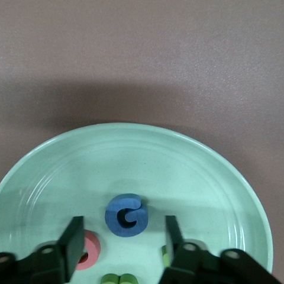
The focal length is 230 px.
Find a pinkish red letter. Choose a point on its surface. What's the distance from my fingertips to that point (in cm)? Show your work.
Where the fingertips would meet: at (124, 226), depth: about 16.4 cm
Pinkish red letter: at (90, 250), depth: about 17.3 cm
Forward = object depth - fingertip depth = 17.3 - 16.4 = 0.9 cm
Right of the fingertips: about -2.6 cm
Down from the fingertips: about 2.2 cm
Distance = sqrt(forward^2 + right^2 + down^2) = sqrt(0.9^2 + (-2.6)^2 + 2.2^2) = 3.5 cm
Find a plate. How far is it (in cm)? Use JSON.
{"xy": [126, 160], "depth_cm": 16.1}
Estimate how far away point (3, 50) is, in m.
0.154
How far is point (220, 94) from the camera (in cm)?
15.4
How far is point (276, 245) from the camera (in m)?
0.177
